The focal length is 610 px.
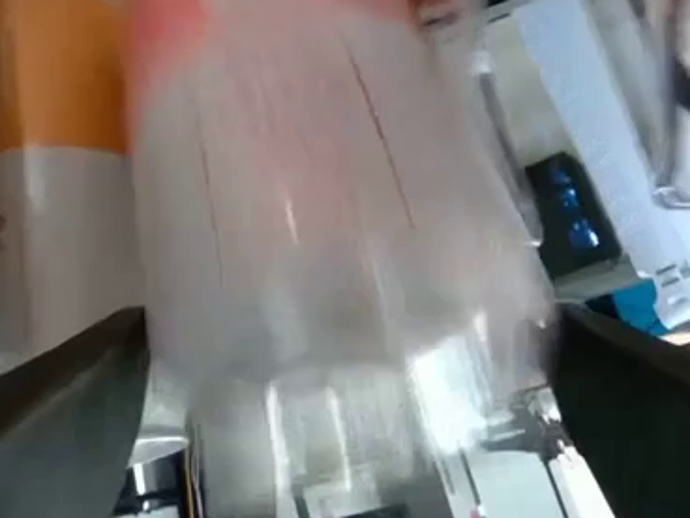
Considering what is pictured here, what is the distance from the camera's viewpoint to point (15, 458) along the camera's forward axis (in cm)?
6.1

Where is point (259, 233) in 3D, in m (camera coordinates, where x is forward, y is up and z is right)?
(0.087, 0.004, -0.012)

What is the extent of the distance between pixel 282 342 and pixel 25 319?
2.61 inches

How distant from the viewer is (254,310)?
0.083m

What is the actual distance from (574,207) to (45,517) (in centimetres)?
261.4

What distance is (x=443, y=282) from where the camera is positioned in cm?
8.8

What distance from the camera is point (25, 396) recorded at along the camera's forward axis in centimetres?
6.8

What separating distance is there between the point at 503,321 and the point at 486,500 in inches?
151.00

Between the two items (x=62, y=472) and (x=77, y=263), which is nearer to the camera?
(x=62, y=472)

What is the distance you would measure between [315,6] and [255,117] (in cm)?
2.6

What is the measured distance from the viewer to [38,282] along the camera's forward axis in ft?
0.398

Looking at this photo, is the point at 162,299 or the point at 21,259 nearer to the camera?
the point at 162,299

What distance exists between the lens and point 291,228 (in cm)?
8.7

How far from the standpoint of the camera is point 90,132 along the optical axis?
14.0 centimetres

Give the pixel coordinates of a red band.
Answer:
(167, 8)

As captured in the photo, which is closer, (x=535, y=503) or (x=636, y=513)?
(x=636, y=513)

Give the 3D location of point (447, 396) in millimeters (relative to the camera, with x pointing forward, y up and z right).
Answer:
(86, -19, 14)

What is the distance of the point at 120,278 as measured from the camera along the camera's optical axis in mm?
135
